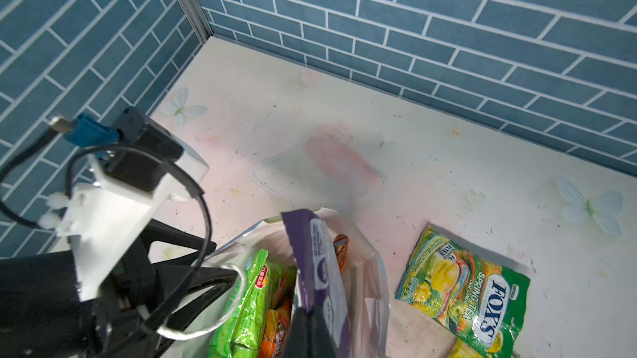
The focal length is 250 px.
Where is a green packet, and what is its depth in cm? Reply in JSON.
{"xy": [465, 290], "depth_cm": 37.7}
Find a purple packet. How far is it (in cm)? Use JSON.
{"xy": [319, 283], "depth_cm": 9.5}
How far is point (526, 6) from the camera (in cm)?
33.4
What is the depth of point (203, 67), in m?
0.636
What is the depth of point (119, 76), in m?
0.553
